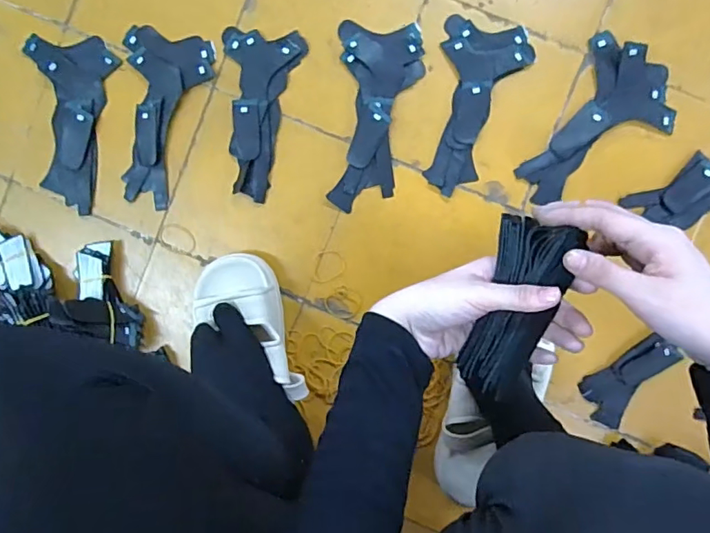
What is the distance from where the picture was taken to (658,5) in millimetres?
614

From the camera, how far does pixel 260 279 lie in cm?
60.1

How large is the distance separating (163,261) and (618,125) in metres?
0.565

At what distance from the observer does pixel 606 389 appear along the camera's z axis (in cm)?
63.0

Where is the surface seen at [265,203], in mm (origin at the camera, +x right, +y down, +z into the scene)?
(-108, -76, 636)

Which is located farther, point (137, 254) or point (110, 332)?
point (137, 254)

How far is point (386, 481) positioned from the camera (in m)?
0.353

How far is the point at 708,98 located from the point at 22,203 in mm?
820

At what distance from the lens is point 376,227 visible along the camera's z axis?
2.096ft

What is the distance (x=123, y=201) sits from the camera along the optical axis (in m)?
0.637

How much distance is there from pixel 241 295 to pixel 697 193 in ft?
1.767

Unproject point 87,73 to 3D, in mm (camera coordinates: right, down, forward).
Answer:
(-321, -231, 626)

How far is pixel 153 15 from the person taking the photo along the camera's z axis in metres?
0.623

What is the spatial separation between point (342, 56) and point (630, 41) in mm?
330

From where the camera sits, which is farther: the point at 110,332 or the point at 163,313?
the point at 163,313

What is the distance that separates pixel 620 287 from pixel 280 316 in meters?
0.381

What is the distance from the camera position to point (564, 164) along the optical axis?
619 millimetres

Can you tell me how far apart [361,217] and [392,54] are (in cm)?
19.4

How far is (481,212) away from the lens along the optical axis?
631mm

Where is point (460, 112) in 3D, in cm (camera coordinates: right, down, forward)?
(12.4, -18.0, 62.2)
